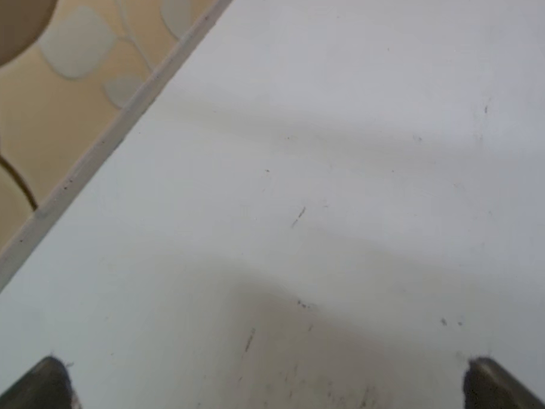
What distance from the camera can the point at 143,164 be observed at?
0.262 metres

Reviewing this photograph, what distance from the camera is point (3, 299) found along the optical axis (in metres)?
0.229

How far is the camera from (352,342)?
0.595ft

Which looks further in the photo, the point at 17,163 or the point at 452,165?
the point at 17,163

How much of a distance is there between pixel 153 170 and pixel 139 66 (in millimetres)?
162

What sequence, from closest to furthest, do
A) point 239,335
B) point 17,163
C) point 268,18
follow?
1. point 239,335
2. point 17,163
3. point 268,18

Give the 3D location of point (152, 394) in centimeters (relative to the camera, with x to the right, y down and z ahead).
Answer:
(-5.3, 7.7, 18.7)

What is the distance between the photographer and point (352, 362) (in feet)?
0.582

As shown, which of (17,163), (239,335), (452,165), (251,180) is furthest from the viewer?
(17,163)

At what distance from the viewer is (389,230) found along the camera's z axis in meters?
0.204

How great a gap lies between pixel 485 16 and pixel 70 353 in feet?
1.061

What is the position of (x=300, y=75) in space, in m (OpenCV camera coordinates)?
(0.020, -0.087, 0.278)

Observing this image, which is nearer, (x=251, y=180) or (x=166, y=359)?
(x=166, y=359)

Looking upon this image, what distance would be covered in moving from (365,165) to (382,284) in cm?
6.6

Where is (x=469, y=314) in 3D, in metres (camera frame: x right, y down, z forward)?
(0.084, 0.043, 0.177)

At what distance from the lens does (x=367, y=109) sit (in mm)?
248

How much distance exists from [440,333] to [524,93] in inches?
5.74

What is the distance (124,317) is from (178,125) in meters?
0.124

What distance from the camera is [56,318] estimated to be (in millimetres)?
217

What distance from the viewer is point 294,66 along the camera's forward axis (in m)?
0.284

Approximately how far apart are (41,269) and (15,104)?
0.124 meters

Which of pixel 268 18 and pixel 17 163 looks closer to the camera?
pixel 17 163

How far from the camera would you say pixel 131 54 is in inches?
14.11
